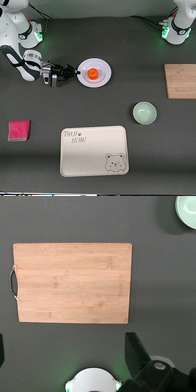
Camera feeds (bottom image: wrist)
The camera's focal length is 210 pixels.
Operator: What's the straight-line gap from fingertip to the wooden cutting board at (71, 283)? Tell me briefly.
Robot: roughly 438 mm
